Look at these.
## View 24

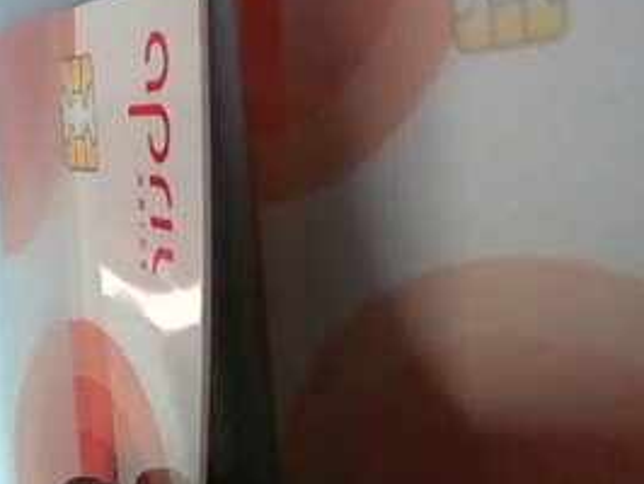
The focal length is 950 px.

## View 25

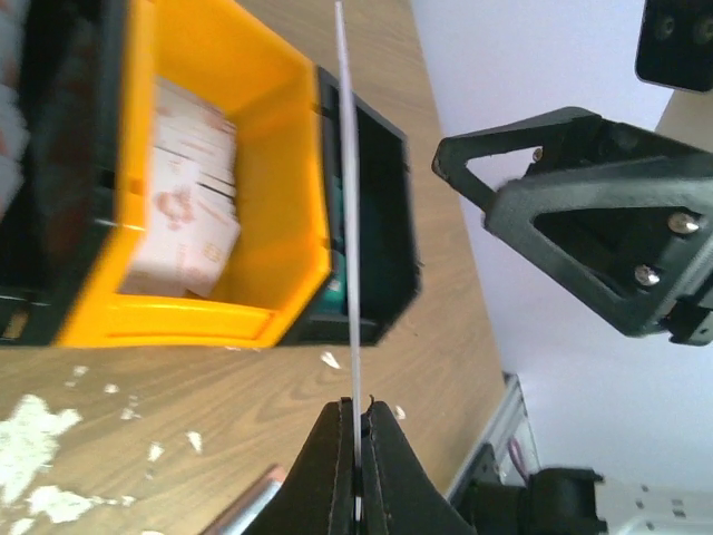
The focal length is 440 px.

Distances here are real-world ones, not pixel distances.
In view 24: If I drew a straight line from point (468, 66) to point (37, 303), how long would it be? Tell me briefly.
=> Roughly 0.062 metres.
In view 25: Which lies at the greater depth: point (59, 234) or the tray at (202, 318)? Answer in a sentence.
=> That's the tray at (202, 318).
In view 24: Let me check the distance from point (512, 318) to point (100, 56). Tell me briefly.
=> 0.048 metres
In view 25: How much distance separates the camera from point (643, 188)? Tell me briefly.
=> Around 0.135 metres.
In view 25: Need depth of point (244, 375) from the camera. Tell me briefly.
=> 0.290 metres or so.
